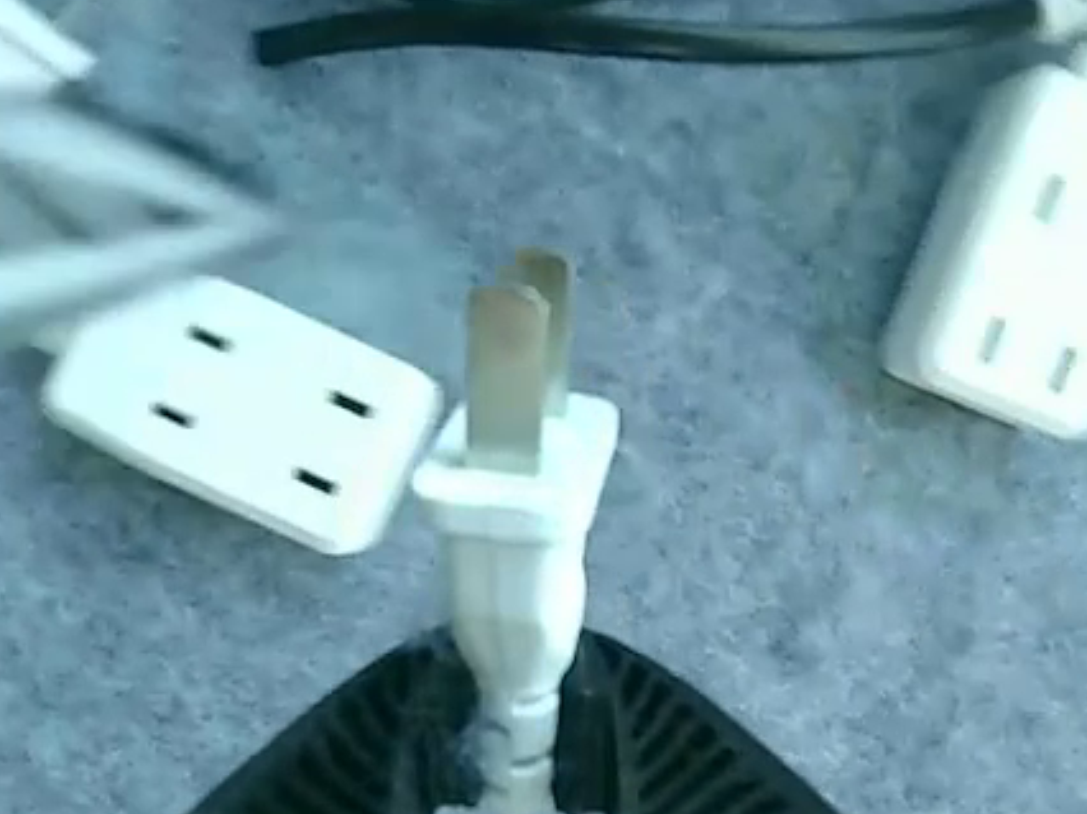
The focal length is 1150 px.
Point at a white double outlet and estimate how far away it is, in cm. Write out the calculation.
Pixel: (243, 414)
Edges: (195, 496), (284, 307)
Apparent size = sqrt((284 - 195)^2 + (496 - 307)^2) = 209 px
Actual size: about 2.9 cm
Depth = focal length * actual size / apparent size = 1150 * 2.9 / 209 = 16.0 cm
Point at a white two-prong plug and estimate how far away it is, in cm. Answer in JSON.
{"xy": [514, 506], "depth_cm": 9.8}
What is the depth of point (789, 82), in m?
0.19
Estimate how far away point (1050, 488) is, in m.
0.19
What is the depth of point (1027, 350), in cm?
17.1
